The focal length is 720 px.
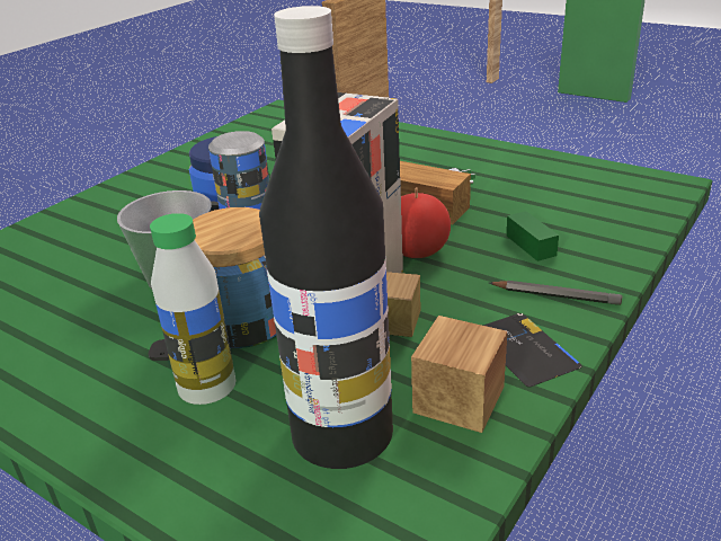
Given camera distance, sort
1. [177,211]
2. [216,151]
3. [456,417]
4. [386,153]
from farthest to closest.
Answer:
[177,211] → [216,151] → [386,153] → [456,417]

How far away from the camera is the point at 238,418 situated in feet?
1.825

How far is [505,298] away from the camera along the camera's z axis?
674 millimetres

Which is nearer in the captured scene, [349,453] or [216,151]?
[349,453]

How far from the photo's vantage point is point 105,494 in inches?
19.68

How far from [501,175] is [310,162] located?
542 millimetres

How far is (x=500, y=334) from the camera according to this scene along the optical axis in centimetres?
53.8

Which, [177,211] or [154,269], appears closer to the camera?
[154,269]

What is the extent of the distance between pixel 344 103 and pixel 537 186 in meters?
0.336

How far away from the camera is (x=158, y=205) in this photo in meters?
0.735

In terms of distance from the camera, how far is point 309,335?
0.448 meters

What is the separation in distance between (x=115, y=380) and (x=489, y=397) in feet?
1.012

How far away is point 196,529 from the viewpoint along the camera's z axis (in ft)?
1.544

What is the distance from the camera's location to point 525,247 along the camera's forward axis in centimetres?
74.0

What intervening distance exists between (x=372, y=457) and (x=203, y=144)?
41.7cm

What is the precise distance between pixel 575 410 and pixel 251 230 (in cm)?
29.7

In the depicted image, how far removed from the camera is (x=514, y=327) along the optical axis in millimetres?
633

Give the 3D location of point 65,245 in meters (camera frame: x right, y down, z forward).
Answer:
(-0.330, -0.028, 0.810)

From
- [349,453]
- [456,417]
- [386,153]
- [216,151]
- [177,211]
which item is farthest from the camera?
[177,211]

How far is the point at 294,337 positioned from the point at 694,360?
1.664 meters

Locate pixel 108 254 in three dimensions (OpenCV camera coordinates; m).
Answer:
(-0.274, -0.018, 0.787)

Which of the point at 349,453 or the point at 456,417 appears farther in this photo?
the point at 456,417

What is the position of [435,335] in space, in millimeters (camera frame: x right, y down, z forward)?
(56, 49, 541)
